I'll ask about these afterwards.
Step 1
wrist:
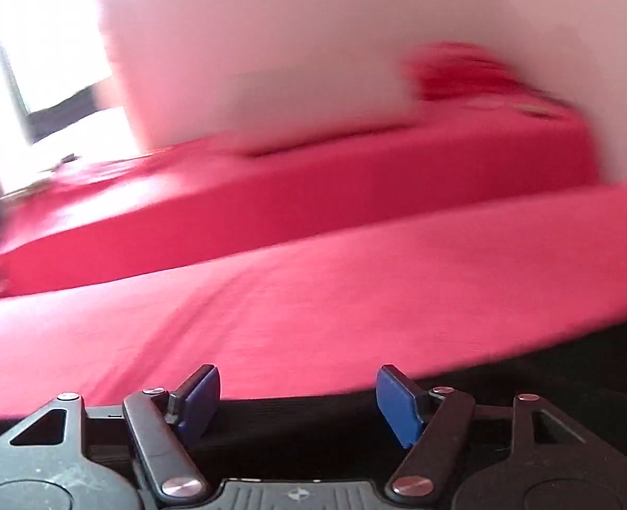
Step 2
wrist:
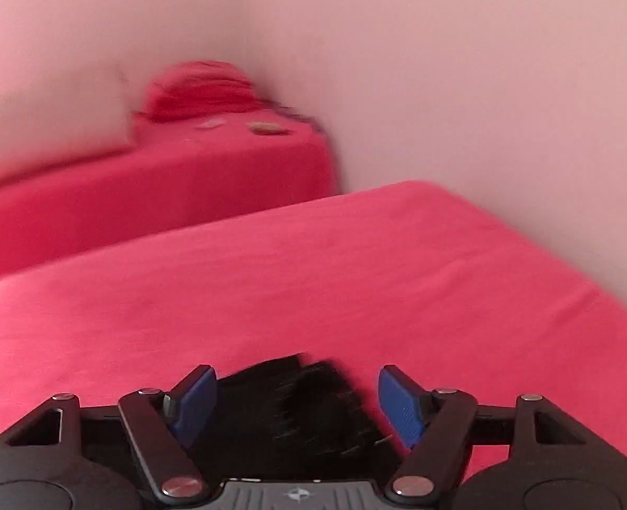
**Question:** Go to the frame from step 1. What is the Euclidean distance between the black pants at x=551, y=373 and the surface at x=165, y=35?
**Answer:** Around 1683mm.

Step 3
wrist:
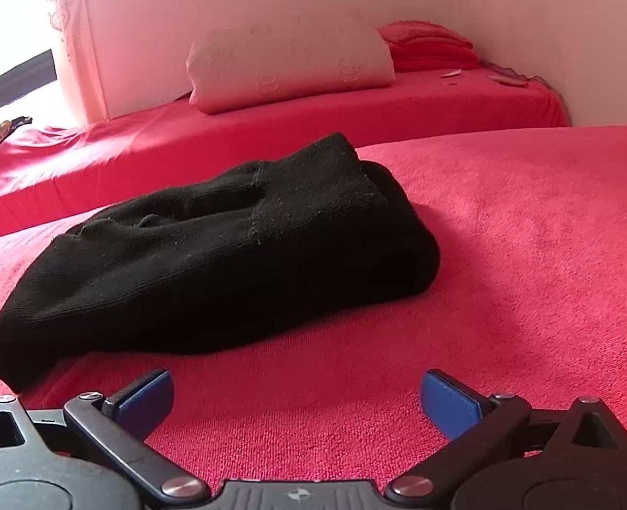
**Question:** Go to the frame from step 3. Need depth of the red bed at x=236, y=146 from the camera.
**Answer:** 796mm from the camera.

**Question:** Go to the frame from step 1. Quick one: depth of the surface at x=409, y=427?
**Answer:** Approximately 93mm.

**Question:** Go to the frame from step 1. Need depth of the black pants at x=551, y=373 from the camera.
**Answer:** It's roughly 266mm from the lens.

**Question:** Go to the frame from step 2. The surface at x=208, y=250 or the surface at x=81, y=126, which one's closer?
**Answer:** The surface at x=208, y=250 is closer to the camera.

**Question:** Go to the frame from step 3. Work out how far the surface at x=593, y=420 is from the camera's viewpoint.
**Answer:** Approximately 71mm.

